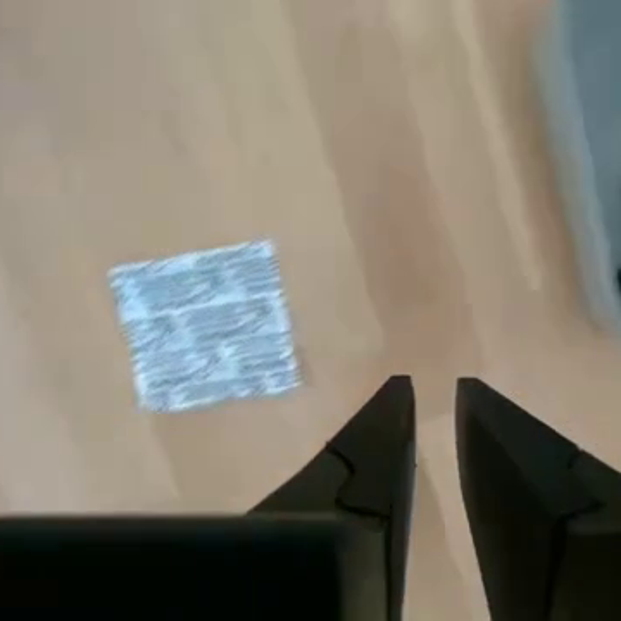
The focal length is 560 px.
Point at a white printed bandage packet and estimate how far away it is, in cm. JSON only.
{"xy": [204, 313], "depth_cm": 30.7}
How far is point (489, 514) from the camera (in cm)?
8.5
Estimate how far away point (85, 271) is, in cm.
30.3
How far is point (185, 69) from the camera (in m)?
0.290
